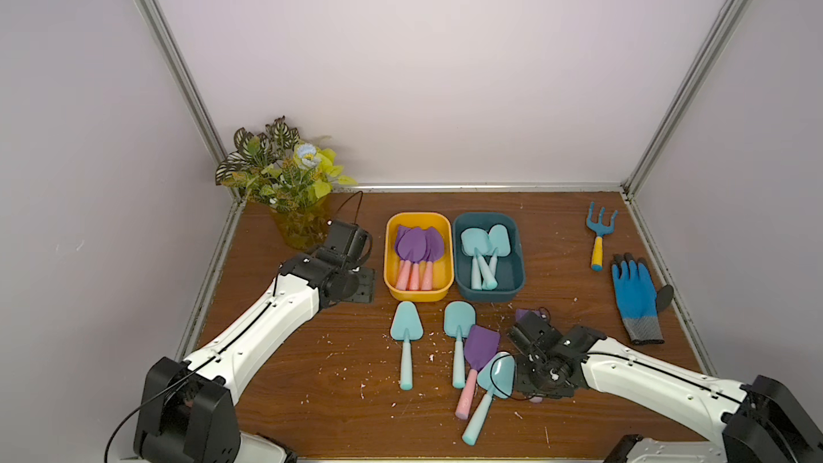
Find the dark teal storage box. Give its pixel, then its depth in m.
(511, 274), 1.027 m
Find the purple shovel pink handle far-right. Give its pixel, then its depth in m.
(432, 241), 1.090 m
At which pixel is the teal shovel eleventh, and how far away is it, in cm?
(498, 235), 108.9 cm
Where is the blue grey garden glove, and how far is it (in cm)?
(641, 302), 97.9 cm
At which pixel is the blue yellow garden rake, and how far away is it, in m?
(600, 228), 1.127 m
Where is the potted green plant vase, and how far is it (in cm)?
(296, 180), 99.0 cm
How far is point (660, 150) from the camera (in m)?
1.114
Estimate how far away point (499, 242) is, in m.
1.080
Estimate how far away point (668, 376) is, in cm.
50.4
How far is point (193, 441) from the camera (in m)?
0.419
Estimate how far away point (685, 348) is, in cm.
92.8
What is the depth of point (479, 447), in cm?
79.4
